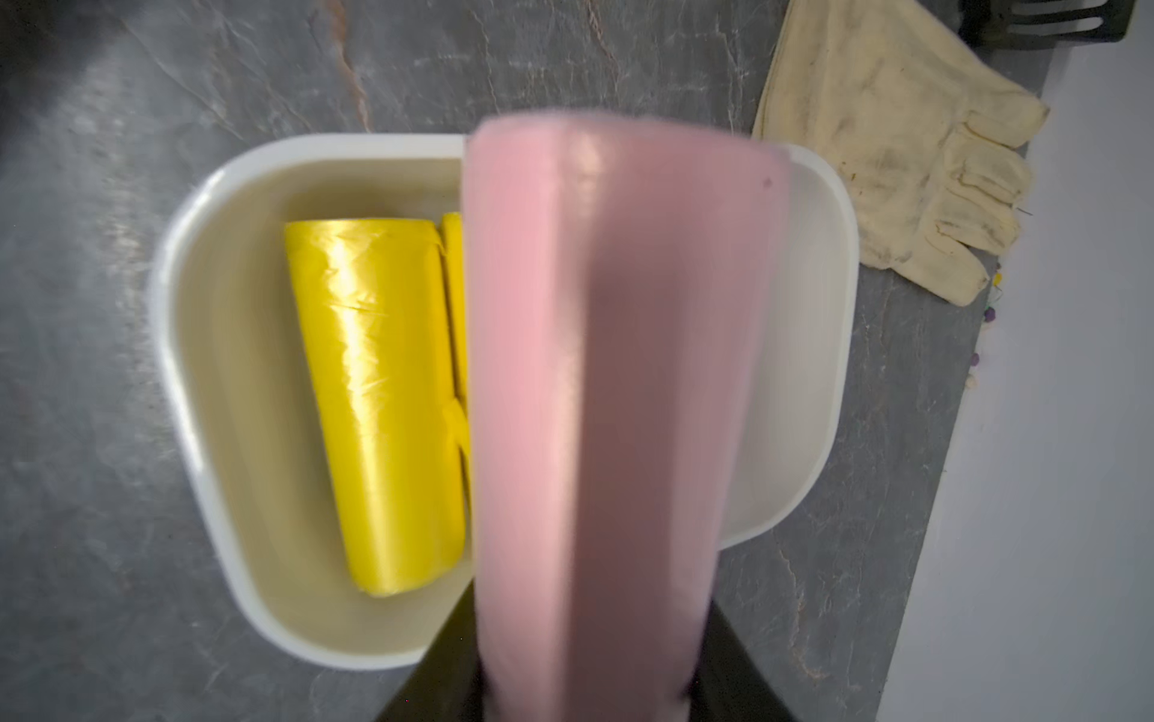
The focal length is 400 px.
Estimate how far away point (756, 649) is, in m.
0.33
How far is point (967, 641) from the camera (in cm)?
35.7
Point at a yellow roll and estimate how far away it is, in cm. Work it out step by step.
Pixel: (362, 266)
Edge pixels: (359, 220), (420, 585)
Span in pixels = √((420 − 359)² + (585 − 220)²) = 370 px
Real span ≈ 12.0 cm
Depth = focal length × real span ÷ span in pixels = 400 × 12.0 ÷ 370 = 13.0 cm
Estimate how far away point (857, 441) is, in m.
0.31
